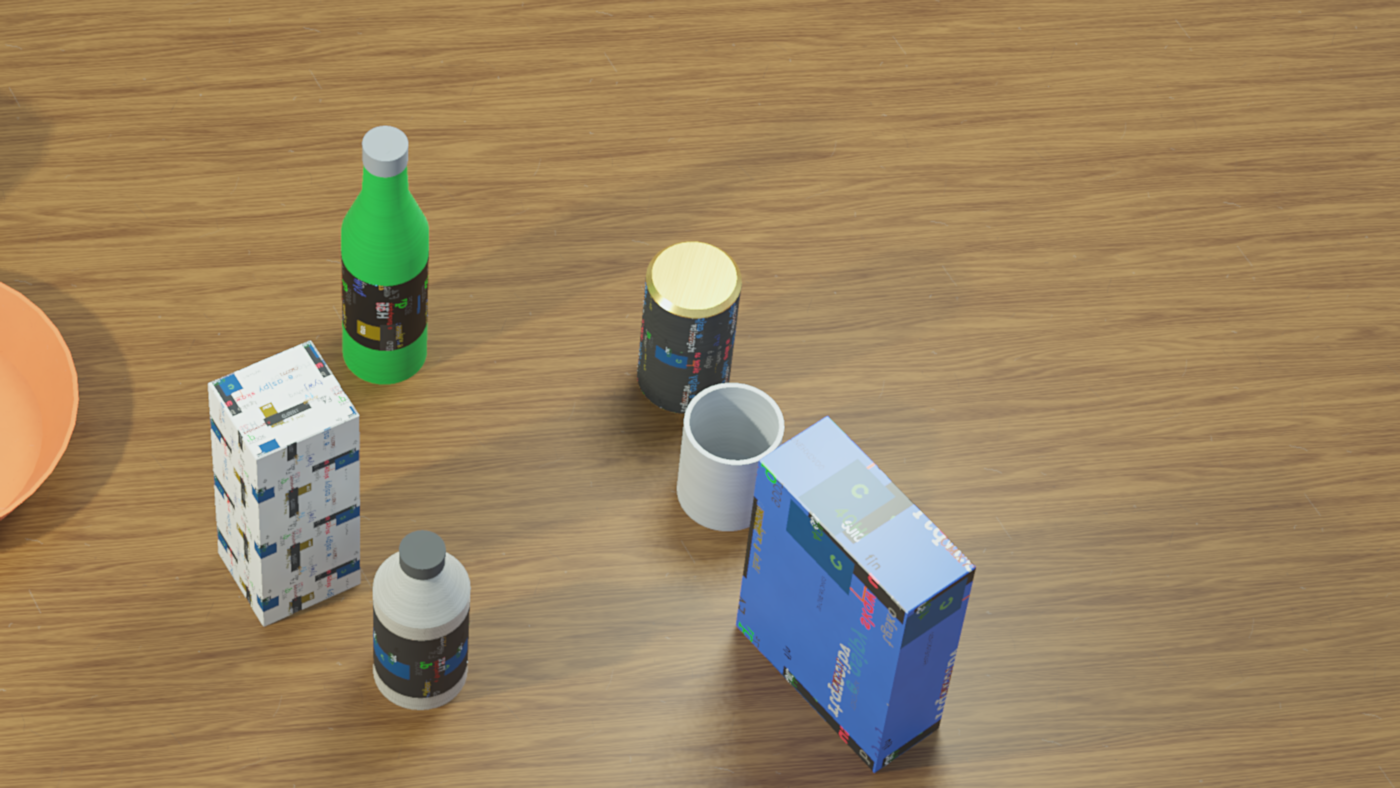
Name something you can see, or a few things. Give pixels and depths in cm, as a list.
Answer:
- bottle (421, 624): 246.6 cm
- can (687, 323): 261.4 cm

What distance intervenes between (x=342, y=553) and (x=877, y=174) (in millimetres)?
541

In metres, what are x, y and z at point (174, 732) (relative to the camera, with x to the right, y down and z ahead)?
(-0.347, 0.224, 2.526)

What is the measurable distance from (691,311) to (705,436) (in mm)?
102

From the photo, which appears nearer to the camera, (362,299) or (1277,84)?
(362,299)

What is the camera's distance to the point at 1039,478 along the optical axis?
269.4cm

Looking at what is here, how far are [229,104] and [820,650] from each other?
66.3cm

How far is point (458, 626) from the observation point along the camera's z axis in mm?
2487

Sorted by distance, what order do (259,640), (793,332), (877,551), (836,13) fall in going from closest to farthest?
(877,551), (259,640), (793,332), (836,13)

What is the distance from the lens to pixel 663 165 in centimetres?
283.7

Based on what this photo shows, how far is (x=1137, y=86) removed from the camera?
291.4 cm

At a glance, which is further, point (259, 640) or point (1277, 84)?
point (1277, 84)

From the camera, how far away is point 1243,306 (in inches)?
110.08

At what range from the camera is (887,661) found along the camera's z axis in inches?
96.10

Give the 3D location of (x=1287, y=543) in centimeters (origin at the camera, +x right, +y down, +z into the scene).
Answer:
(41.1, 10.5, 267.5)

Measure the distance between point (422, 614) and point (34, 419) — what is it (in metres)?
0.37

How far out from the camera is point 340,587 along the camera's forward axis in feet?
8.51

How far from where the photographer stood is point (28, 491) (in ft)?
8.45
